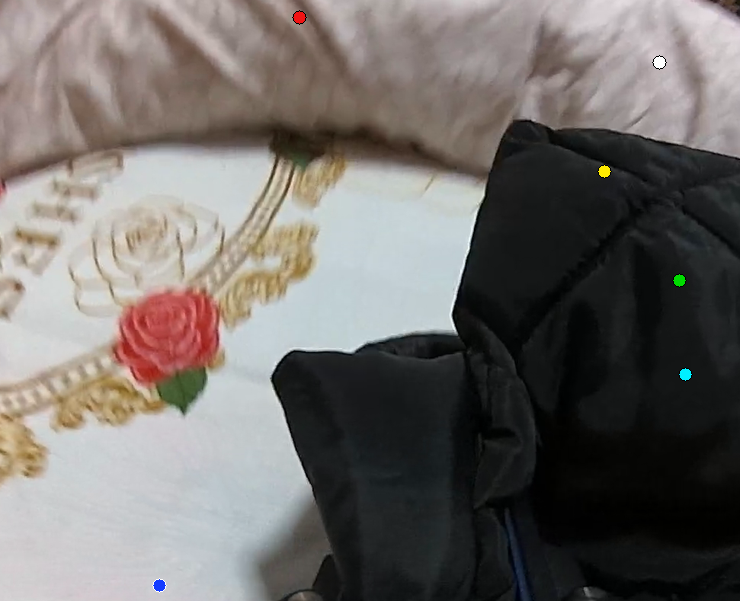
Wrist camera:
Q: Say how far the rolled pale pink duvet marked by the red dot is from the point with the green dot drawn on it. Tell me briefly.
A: Somewhere around 33.0 cm.
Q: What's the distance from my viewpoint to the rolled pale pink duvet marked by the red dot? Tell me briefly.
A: The depth is 31.0 cm.
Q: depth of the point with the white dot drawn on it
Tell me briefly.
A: 35.5 cm.
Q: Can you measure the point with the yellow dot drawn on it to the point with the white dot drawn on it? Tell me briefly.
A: That's roughly 37.7 cm.
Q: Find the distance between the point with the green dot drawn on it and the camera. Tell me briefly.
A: 9.3 cm, roughly.
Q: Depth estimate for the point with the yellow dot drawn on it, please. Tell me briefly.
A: That's 11.7 cm.
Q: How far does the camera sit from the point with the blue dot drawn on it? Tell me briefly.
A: That's 15.2 cm.
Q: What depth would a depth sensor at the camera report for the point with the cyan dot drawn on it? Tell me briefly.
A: I'd say 8.5 cm.
